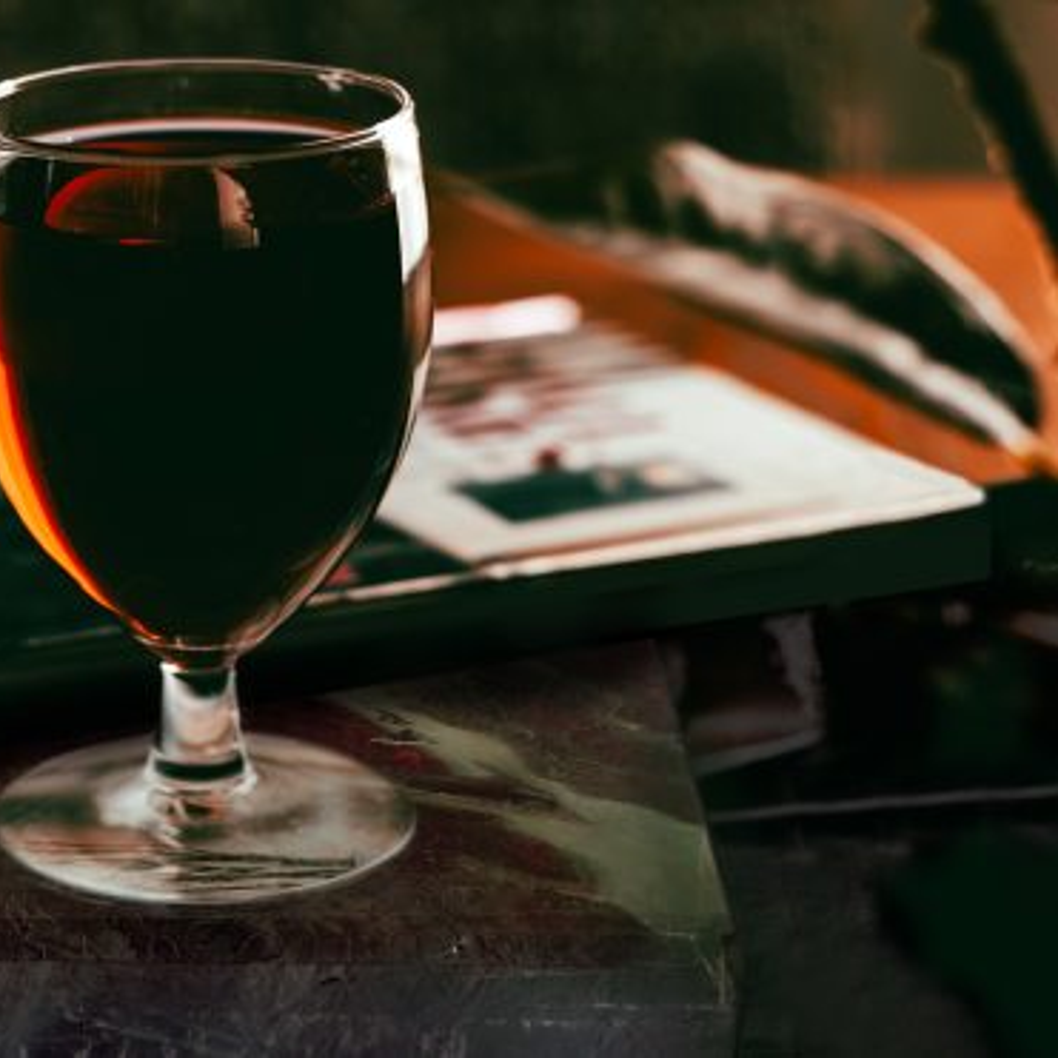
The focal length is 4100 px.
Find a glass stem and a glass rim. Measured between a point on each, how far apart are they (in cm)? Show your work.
Glass stem: at (198, 728), depth ≈ 64.9 cm
Glass rim: at (186, 64), depth ≈ 66.0 cm
Offset in the image plane ≈ 10.7 cm
Depth offset = 66.0 - 64.9 = 1.1 cm
Straight-line distance = √(offset in the image plane² + depth offset²) = √(10.7² + 1.1²) = 10.8 cm
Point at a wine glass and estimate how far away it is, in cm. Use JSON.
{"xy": [198, 426], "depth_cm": 59.9}
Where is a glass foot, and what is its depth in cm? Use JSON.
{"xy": [201, 825], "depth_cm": 64.0}
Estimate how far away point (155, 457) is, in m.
0.601
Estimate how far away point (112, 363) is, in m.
0.598
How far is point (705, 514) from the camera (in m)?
0.729
